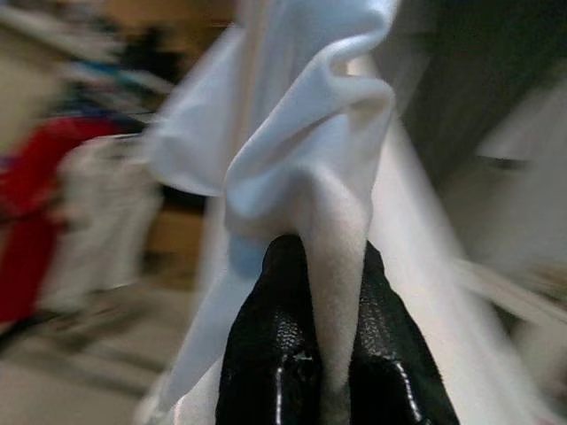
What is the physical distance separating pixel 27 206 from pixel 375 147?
1.13 metres

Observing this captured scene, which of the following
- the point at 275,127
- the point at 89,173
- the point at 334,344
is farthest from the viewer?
the point at 89,173

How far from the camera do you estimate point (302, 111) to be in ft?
0.26

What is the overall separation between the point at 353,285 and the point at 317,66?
4.5 cm

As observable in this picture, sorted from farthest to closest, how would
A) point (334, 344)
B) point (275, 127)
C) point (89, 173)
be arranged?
point (89, 173), point (275, 127), point (334, 344)

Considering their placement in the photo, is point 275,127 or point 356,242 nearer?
point 356,242

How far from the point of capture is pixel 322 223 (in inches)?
2.45

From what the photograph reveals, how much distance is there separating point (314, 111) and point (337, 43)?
1.4 centimetres

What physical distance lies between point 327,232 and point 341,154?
0.02 m

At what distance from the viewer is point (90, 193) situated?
1.00 metres

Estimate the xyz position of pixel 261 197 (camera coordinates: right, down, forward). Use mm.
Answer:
(-5, -3, 96)

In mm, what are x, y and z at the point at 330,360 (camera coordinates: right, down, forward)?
(8, 24, 58)

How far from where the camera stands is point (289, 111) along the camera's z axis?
8.3 centimetres

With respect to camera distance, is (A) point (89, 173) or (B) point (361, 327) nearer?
(B) point (361, 327)

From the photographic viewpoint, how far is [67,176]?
943mm

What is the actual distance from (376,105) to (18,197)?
3.704ft

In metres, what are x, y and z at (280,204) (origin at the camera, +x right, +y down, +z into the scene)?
(0.000, -0.001, 0.086)

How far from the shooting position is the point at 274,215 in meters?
0.09

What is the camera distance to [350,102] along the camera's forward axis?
0.07 meters

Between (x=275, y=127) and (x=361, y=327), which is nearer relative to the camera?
(x=361, y=327)

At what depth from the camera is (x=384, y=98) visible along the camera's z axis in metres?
0.08

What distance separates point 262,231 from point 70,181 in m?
1.02

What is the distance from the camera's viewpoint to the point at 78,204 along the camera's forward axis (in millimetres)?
974
